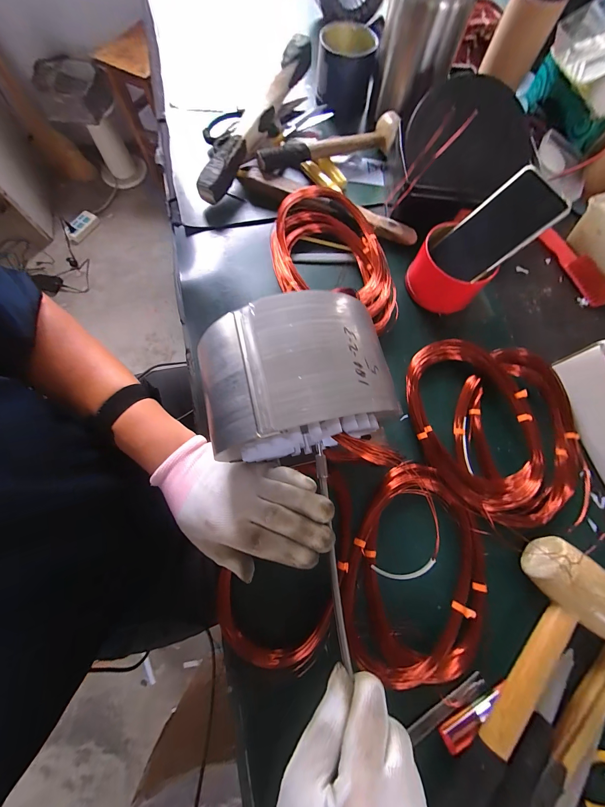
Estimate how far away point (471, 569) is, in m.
0.30
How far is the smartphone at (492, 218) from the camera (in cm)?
36.6
